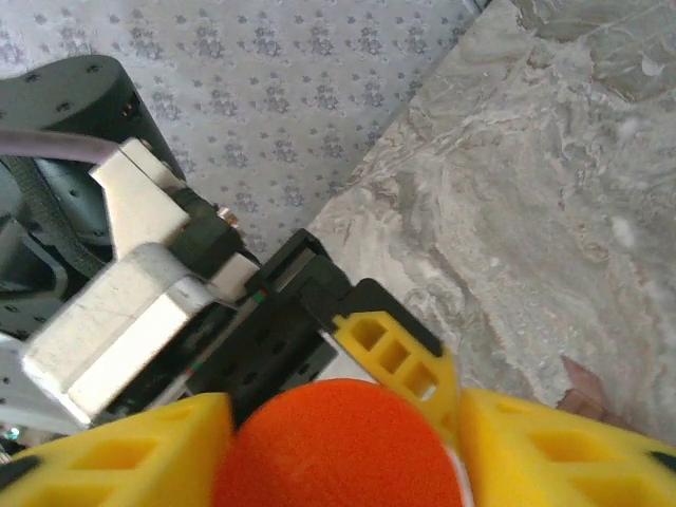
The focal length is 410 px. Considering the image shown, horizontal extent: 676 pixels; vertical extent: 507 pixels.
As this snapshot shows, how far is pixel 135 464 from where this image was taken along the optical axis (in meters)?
0.072

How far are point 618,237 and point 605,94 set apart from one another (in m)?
0.171

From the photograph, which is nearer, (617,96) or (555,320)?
(555,320)

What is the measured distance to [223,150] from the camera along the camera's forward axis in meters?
0.691

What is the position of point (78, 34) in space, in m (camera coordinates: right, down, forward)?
(-0.355, -0.299, 0.556)

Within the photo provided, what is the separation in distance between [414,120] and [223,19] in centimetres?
32.3

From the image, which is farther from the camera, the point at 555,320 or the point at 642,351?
the point at 555,320

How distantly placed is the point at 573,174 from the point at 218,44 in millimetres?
522

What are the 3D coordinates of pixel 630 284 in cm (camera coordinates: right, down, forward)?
(22.6, 2.4, 31.8)

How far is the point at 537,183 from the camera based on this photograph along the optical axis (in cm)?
42.6

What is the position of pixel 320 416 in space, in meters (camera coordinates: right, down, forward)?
(-0.004, 0.031, 0.078)

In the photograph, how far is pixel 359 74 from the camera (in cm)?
70.7

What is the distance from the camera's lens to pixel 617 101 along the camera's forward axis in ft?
1.318

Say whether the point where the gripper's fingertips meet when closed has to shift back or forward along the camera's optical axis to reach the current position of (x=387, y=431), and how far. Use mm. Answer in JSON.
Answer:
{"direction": "back", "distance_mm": 18}

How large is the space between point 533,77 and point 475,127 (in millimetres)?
86

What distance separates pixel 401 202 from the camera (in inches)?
22.72

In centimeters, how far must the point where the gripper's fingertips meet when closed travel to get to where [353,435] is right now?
1.8

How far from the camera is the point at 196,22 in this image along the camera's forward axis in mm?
595

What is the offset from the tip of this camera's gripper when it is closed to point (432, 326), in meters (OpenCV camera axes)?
(0.097, 0.042, 0.343)

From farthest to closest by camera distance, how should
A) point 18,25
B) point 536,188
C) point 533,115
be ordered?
point 18,25, point 533,115, point 536,188

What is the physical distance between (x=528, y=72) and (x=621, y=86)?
0.131 meters

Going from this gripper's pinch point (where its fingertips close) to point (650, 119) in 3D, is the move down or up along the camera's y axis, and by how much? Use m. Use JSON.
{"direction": "up", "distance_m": 0.157}

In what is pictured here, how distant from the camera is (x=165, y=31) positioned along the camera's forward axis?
0.587 m

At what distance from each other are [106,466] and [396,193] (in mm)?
552

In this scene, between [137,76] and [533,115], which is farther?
[137,76]

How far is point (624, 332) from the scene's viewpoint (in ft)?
1.003

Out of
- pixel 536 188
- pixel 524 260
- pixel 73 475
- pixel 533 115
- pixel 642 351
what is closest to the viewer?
pixel 73 475
